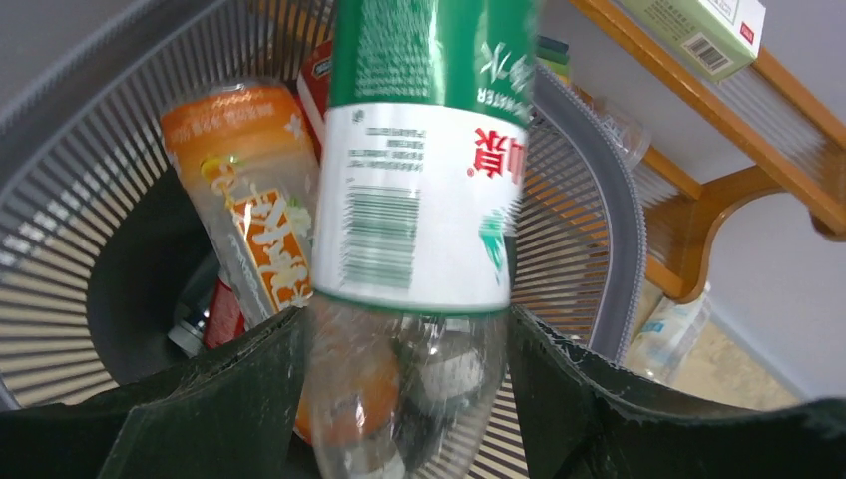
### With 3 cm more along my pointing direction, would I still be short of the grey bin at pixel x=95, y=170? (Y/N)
Y

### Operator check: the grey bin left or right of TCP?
left

